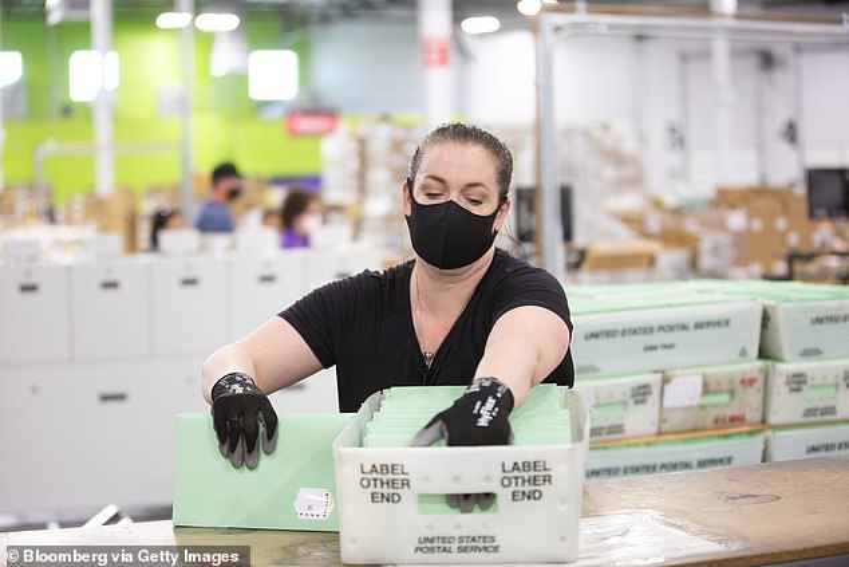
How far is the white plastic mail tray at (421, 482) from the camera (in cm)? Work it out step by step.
Opposite edges: (334, 475), (584, 475)
Physical span: about 37.5 cm
Span in the image = 584 - 334 = 250 px
Focal length: about 1130 px
Distance from the camera = focal length * physical span / span in the image = 1130 * 37.5 / 250 = 169.5 cm
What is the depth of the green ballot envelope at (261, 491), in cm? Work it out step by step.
Opposite edges: (175, 471), (334, 471)
Physical span: about 29.0 cm
Span in the image = 334 - 175 = 159 px
Distance from the camera = focal length * physical span / span in the image = 1130 * 29.0 / 159 = 206.1 cm
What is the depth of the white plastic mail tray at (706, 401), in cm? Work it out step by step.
Opposite edges: (661, 402), (765, 392)
Physical span: about 32.3 cm
Span in the image = sqrt((765 - 661)^2 + (402 - 392)^2) = 104 px
Distance from the camera = focal length * physical span / span in the image = 1130 * 32.3 / 104 = 351.0 cm
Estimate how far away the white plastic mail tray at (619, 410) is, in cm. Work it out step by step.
Opposite edges: (575, 389), (661, 389)
Physical span: about 26.0 cm
Span in the image = 661 - 575 = 86 px
Distance from the camera = focal length * physical span / span in the image = 1130 * 26.0 / 86 = 341.6 cm
